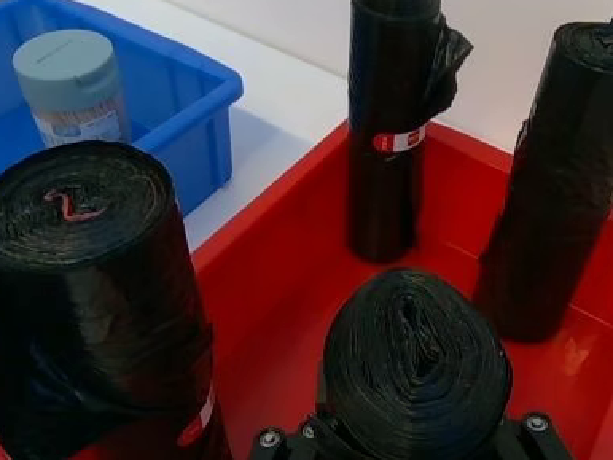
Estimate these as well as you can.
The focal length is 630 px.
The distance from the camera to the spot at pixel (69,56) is thirty-four centimetres.
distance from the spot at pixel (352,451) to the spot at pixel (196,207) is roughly twenty-eight centimetres
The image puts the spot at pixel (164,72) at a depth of thirty-seven centimetres.
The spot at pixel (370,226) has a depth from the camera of thirty-three centimetres.
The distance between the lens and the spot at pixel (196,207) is thirty-eight centimetres.
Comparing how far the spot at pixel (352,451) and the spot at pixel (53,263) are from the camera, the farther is the spot at pixel (53,263).
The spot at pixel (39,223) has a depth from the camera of fifteen centimetres.
